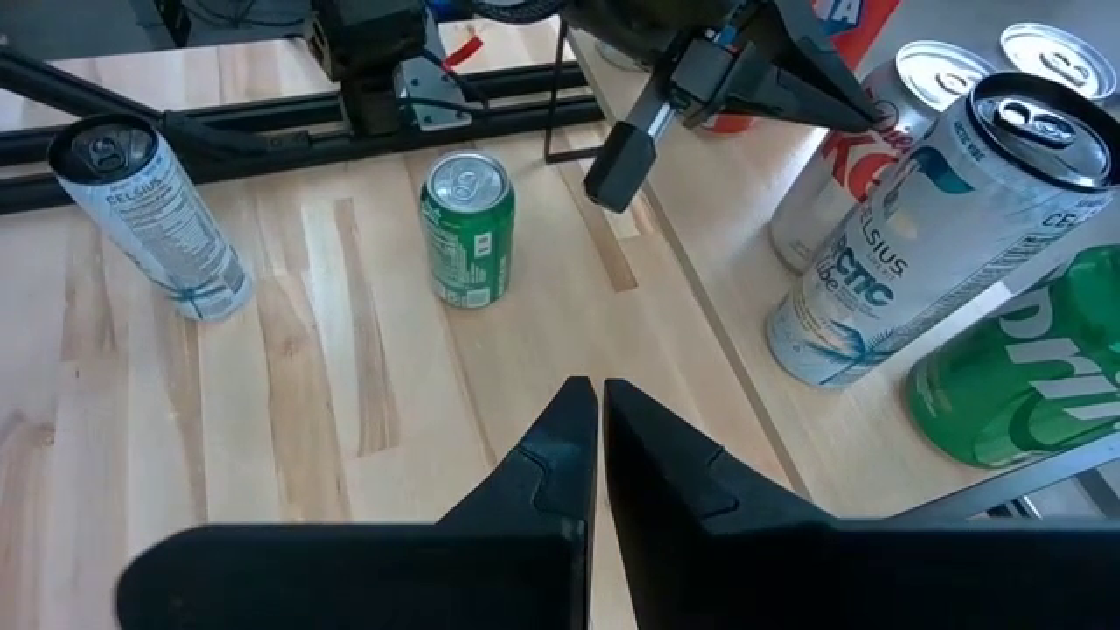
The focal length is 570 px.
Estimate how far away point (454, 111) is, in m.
0.545
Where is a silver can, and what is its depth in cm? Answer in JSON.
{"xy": [935, 70], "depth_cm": 25.2}
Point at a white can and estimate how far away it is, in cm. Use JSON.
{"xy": [1008, 174], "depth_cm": 17.5}
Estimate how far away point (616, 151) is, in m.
0.233
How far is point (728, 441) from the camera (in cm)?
43.5
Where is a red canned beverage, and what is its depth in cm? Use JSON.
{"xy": [849, 25], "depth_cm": 34.1}
